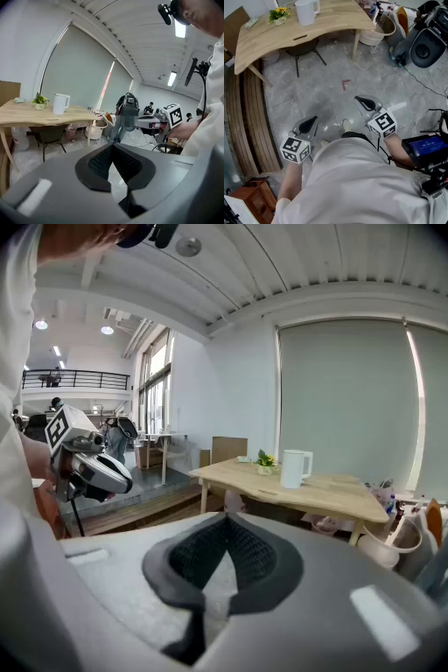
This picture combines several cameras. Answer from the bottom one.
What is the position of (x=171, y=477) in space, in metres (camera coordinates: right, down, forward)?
(-0.876, 0.508, 2.112)

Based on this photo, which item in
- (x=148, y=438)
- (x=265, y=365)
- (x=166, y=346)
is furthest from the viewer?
(x=166, y=346)

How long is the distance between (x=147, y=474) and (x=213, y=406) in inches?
65.00

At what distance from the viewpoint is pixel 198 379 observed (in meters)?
2.18

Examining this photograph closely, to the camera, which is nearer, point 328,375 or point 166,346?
point 328,375

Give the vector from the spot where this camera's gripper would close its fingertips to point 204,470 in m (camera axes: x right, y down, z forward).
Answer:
(-0.163, 0.153, 1.045)

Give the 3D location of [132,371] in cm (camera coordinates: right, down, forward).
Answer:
(-444.8, -369.8, 513.9)

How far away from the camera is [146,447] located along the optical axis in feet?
8.04

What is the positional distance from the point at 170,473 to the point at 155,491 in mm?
727

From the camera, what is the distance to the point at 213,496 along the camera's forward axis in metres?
2.08

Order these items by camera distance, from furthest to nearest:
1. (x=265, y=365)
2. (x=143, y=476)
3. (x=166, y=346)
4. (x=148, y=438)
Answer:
(x=166, y=346) → (x=148, y=438) → (x=143, y=476) → (x=265, y=365)

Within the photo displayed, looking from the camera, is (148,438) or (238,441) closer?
(238,441)

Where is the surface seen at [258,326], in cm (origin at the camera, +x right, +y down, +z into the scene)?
(46.8, -169.3, 140.0)

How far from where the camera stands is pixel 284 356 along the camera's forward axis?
4.616 ft

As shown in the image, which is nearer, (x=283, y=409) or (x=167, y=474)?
(x=283, y=409)

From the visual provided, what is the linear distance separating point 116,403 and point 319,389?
8.03 meters

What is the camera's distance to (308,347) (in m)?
1.21

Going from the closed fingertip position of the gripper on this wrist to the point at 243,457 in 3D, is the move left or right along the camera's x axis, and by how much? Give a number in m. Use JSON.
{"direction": "right", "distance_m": 0.218}

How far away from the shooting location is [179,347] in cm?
253.5

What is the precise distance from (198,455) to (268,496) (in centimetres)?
168.6

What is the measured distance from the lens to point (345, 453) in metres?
1.11

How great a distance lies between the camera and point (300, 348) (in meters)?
1.27

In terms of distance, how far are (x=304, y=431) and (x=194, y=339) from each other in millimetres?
2339

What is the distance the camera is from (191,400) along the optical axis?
7.699 ft

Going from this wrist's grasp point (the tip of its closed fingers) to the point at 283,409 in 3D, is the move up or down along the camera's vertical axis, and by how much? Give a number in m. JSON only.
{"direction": "up", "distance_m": 0.524}

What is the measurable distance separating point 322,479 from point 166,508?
1644mm

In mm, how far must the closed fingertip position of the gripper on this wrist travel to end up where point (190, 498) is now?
1781
